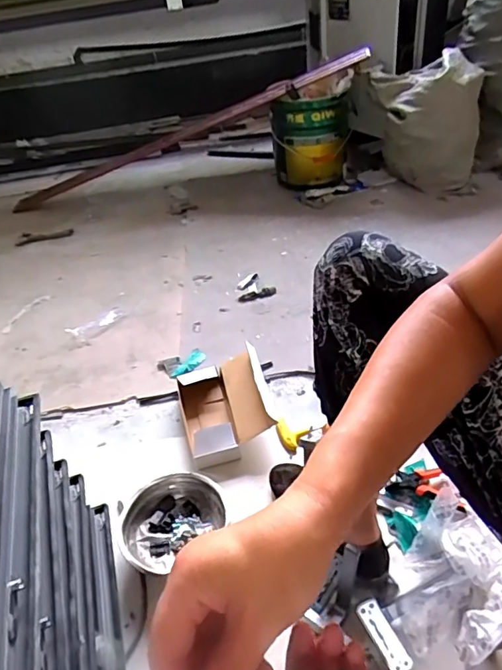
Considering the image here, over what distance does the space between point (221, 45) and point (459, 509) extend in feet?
6.951

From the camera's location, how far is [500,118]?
168.6cm

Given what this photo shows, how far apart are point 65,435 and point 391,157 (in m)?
1.399

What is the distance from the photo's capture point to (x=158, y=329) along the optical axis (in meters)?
1.381

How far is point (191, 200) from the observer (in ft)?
6.469

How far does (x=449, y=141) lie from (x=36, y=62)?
2.009 metres

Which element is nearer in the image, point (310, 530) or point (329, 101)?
point (310, 530)

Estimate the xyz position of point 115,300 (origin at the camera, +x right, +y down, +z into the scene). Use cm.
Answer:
(-40.8, -10.5, 150.3)

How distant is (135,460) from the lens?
3.381 feet

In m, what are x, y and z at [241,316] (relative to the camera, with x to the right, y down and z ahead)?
(-0.027, -0.052, 1.362)

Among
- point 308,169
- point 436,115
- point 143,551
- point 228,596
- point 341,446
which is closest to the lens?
point 228,596

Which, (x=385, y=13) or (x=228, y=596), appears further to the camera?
(x=385, y=13)

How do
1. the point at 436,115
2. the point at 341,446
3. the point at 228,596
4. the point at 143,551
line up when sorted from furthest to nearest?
the point at 436,115 → the point at 143,551 → the point at 341,446 → the point at 228,596

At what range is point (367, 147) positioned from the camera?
212.0cm

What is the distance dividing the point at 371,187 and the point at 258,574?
178.3 centimetres

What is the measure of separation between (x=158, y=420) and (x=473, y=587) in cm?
67.5

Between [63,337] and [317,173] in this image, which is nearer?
[63,337]

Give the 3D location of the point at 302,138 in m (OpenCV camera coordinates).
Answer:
(0.178, -0.677, 1.715)

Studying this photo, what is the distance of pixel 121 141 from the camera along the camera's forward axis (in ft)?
8.364

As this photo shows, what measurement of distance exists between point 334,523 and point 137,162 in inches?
86.08

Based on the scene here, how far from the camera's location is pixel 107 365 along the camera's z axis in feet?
4.180

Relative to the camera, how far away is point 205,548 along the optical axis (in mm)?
270

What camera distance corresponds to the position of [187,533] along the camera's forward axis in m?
0.862
